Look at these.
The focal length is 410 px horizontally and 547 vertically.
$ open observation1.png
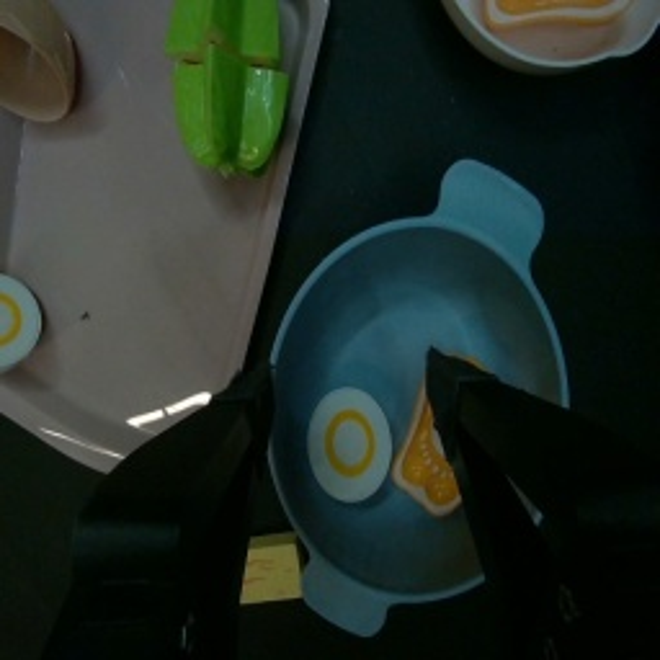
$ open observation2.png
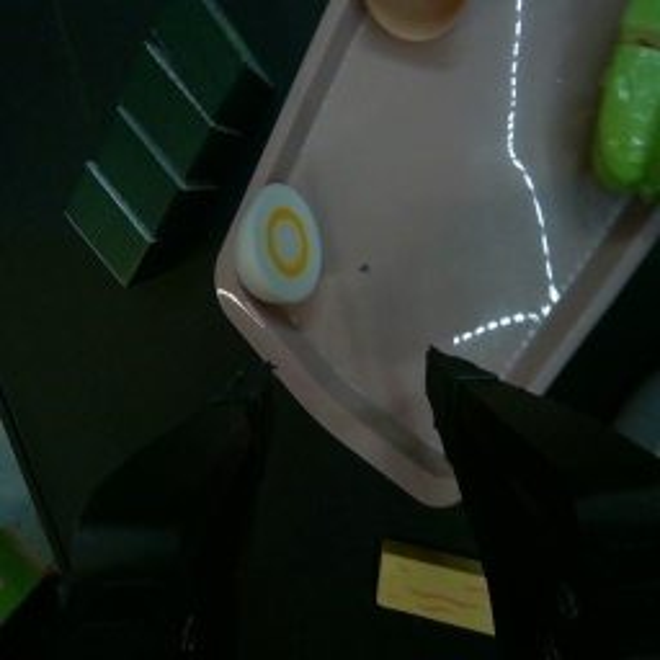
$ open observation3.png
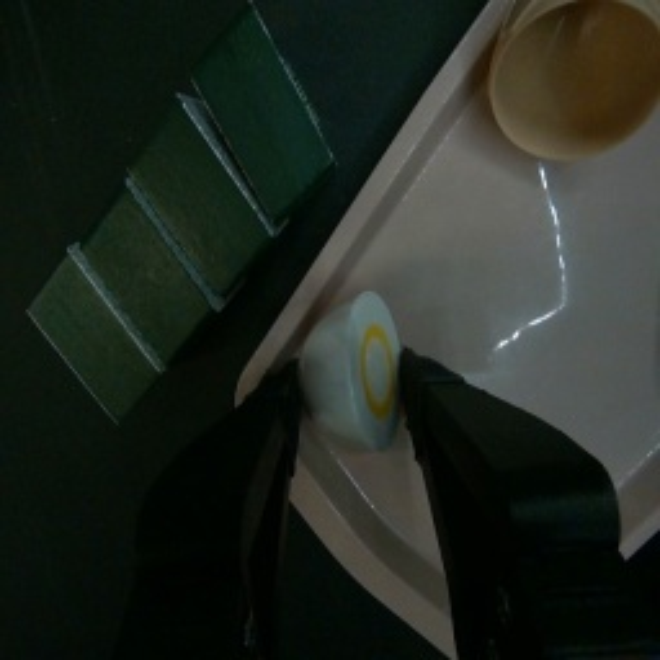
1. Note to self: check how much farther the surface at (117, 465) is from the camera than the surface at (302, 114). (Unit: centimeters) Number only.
6.7
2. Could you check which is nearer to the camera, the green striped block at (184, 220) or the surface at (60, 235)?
green striped block at (184, 220)
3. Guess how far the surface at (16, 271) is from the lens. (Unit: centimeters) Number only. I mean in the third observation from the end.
21.5
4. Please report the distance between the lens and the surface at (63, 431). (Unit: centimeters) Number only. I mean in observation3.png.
17.1
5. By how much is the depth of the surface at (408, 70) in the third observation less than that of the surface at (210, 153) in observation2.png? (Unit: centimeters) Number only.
3.6
